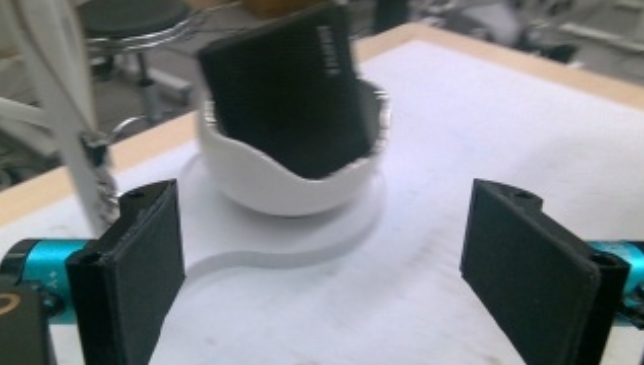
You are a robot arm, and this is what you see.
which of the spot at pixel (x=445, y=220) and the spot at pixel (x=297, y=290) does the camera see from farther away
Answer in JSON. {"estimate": "spot at pixel (x=445, y=220)"}
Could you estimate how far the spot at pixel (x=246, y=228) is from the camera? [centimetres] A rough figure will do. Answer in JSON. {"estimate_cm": 31}
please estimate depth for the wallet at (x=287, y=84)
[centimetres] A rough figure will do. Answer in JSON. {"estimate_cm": 29}
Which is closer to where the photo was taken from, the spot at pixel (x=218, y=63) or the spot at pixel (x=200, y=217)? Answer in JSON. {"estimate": "spot at pixel (x=218, y=63)"}
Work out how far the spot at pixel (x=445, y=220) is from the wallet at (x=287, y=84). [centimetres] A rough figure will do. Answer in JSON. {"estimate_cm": 16}
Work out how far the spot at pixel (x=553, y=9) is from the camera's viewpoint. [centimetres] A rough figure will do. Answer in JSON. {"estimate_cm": 274}
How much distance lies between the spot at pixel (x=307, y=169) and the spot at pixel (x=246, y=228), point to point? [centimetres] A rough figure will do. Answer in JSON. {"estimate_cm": 6}
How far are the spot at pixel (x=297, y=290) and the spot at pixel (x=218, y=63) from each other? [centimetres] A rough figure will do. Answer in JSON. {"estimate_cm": 15}
